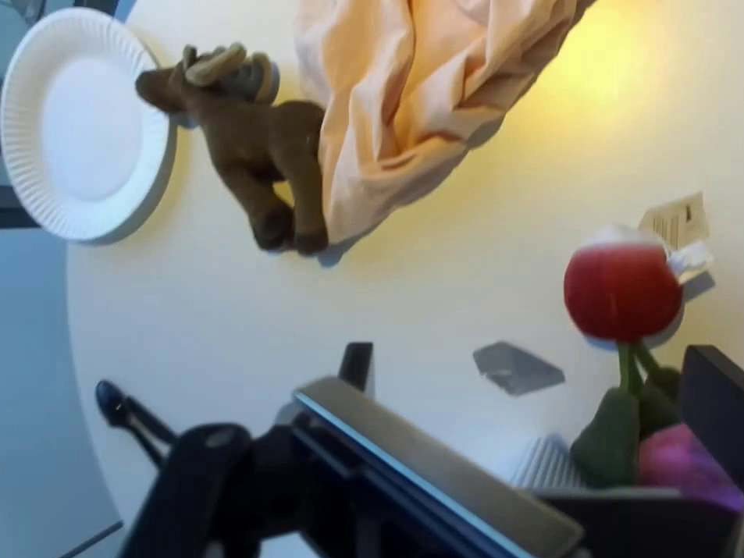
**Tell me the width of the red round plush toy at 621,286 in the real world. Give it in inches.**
3.1

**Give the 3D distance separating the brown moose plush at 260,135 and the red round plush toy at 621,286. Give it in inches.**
12.1

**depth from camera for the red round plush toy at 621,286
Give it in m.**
0.382

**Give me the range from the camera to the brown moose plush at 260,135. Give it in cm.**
47.3

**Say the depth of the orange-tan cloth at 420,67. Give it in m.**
0.430

